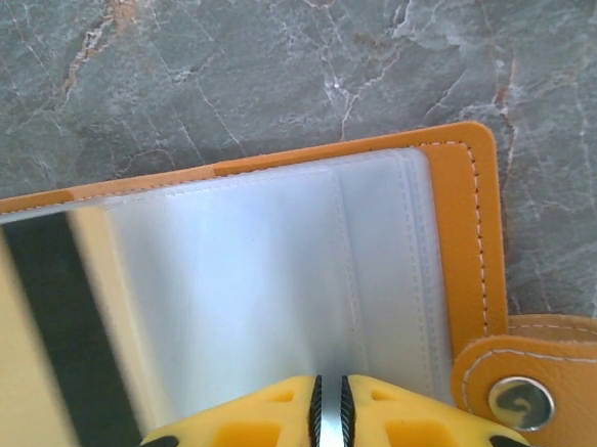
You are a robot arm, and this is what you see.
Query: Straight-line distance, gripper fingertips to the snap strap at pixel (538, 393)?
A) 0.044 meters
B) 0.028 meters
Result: A
